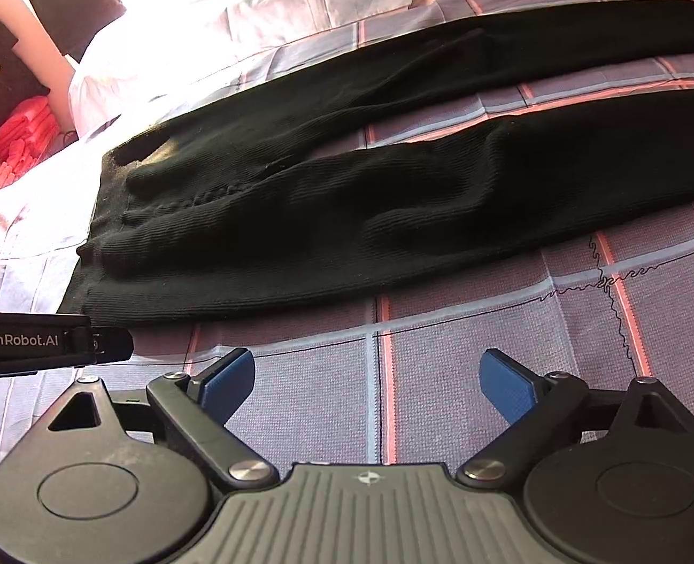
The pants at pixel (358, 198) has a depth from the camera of 11 inches.
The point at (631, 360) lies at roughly 7 inches from the camera.
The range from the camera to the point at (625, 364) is 7 inches.
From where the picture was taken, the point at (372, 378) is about 9 inches away.
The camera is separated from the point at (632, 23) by 11 inches.
